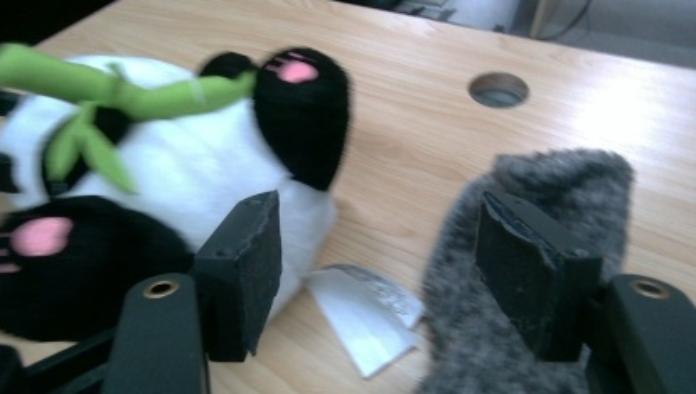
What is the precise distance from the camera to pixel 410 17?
0.399 m

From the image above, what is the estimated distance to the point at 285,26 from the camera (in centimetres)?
42.1

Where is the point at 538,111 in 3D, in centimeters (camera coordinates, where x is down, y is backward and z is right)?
(-6.8, -28.9, 15.2)

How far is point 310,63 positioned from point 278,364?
15.7 centimetres

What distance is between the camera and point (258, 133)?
16.9cm

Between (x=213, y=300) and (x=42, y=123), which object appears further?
(x=42, y=123)

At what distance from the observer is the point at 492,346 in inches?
6.93

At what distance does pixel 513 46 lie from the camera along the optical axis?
34.6 centimetres

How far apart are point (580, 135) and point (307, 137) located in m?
0.219

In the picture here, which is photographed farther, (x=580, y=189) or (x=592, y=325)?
(x=580, y=189)

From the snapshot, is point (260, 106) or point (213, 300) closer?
point (213, 300)

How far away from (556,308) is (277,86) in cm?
13.3

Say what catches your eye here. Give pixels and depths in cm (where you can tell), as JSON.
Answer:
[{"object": "green bamboo sprig", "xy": [120, 88], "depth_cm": 16.5}, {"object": "grey cloth", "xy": [568, 172]}, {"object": "white sewn-in tag", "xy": [364, 315], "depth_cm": 20.8}]

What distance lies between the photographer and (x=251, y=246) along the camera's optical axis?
0.073 meters

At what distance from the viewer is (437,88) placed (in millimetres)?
322

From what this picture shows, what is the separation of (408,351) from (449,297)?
3.6 cm

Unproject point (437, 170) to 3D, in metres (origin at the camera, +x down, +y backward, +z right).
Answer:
(-0.019, -0.266, 0.065)

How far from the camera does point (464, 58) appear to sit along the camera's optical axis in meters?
0.343
